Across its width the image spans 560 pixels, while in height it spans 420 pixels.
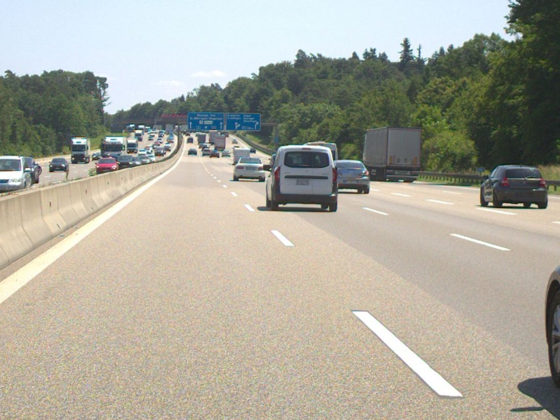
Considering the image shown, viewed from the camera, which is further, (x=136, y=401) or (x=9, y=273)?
(x=9, y=273)

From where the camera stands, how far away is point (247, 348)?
1361 centimetres

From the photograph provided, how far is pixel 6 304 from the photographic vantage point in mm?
16766

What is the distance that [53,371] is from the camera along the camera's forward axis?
1198cm

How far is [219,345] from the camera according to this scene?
45.3 ft

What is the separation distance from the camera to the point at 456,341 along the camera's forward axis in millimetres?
14585

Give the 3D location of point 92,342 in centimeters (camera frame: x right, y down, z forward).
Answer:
(-147, 103, 1376)

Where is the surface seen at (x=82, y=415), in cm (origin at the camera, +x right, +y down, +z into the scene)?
(-113, 116, 1004)

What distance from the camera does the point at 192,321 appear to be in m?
15.6

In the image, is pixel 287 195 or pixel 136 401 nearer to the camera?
pixel 136 401

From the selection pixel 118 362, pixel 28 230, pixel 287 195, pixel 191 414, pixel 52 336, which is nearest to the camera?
pixel 191 414

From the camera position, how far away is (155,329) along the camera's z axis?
14883 millimetres

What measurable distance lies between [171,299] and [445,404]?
727 centimetres

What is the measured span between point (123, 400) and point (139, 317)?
5126 millimetres

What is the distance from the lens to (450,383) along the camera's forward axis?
1179 centimetres

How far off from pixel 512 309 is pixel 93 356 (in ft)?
19.7

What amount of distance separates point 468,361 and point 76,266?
10100mm

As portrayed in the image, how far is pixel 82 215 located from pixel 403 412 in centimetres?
2421

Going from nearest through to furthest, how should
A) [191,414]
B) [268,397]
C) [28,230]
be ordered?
1. [191,414]
2. [268,397]
3. [28,230]

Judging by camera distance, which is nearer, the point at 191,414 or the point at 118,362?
the point at 191,414

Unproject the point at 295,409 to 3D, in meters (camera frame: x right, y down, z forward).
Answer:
(0.09, 1.17, 10.46)

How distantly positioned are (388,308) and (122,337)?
3919mm

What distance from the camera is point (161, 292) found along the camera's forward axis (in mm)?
18741
